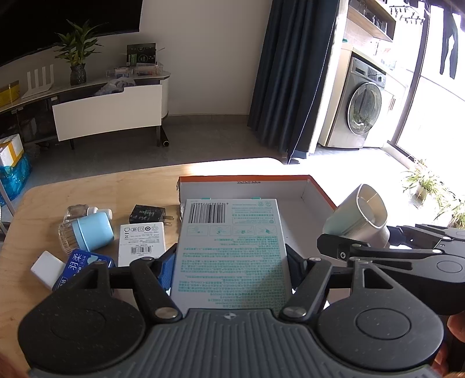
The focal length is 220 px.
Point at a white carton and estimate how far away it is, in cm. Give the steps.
Location: (231, 261)
Endpoints: (176, 255), (286, 256)
Size in pixels = sqrt((286 - 176)^2 + (256 - 255)^2) = 110 px
Real size ≈ 6.6 cm
Depth = focal length * real size / size in pixels = 220 * 6.6 / 110 = 13.2 cm
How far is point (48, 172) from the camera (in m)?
0.926
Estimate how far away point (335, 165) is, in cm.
144.8
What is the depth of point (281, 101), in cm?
123.4
